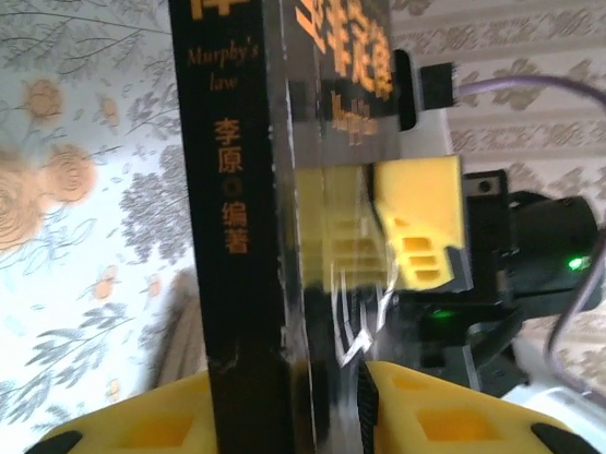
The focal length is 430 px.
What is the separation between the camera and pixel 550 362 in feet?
1.037

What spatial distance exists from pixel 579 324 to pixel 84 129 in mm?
669

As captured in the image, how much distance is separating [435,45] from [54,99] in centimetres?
52.3

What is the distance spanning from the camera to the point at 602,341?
1.985 feet

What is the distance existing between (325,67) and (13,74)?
0.584ft

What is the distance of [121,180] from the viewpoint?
0.854 feet

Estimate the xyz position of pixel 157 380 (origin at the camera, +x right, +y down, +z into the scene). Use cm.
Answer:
(-10.1, 10.6, 29.2)

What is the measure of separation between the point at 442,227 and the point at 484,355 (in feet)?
0.559

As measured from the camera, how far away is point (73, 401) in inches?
8.84

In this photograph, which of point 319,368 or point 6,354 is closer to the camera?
point 319,368

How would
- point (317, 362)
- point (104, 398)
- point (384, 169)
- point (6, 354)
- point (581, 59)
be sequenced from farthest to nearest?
point (581, 59)
point (104, 398)
point (6, 354)
point (384, 169)
point (317, 362)

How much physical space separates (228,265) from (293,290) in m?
0.010

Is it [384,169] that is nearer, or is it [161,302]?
[384,169]

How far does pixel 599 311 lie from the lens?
1.957 feet

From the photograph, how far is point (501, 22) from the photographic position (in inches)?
22.01

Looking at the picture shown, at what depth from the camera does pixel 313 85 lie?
7.8 centimetres

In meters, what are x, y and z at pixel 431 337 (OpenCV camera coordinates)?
(0.083, 0.072, 0.276)

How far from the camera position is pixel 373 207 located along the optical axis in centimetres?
13.6

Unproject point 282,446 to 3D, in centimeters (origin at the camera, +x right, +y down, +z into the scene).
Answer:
(-0.3, 3.1, 6.0)

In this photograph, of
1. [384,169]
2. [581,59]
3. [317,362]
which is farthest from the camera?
[581,59]

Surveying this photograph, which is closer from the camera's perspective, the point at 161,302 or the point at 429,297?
the point at 429,297

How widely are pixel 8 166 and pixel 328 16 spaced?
0.566 ft

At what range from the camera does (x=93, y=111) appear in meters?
0.238
